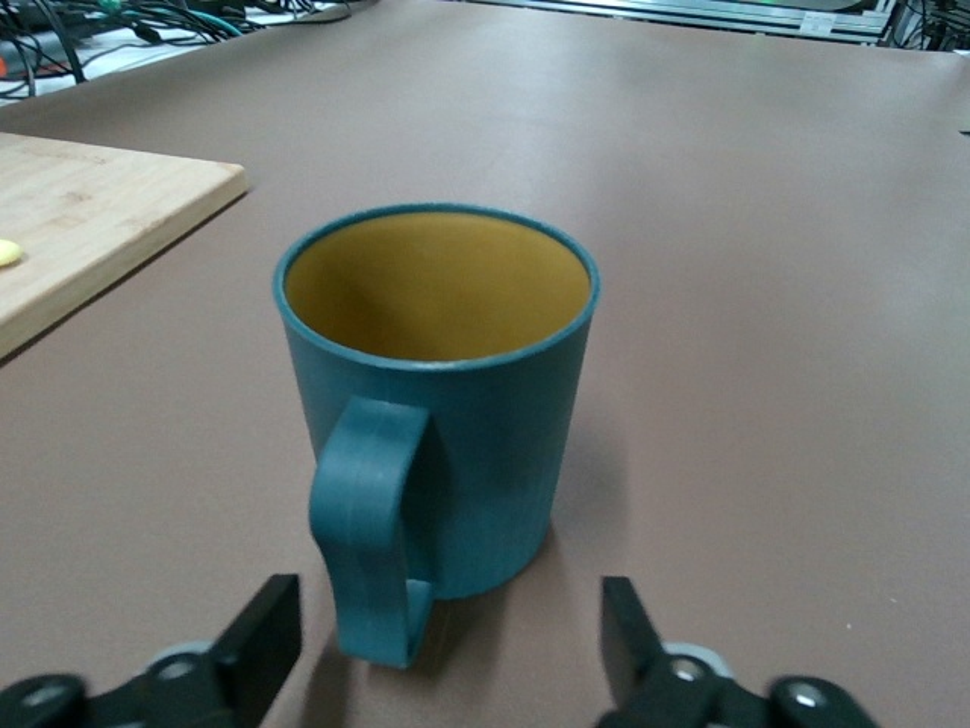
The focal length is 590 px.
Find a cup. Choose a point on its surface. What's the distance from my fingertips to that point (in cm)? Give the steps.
Where the fingertips would meet: at (452, 592), depth ≈ 16.4 cm
Cup: at (435, 317), depth ≈ 19.2 cm
Ahead = object depth - fingertip depth = 19.2 - 16.4 = 2.8 cm
Right of the fingertips ≈ -0.7 cm
Down from the fingertips ≈ -7.9 cm
Distance = √(ahead² + right² + down²) = √(2.8² + (-0.7)² + (-7.9)²) = 8.4 cm
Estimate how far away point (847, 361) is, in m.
0.284
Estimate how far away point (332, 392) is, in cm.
12.6
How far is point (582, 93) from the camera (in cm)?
67.1
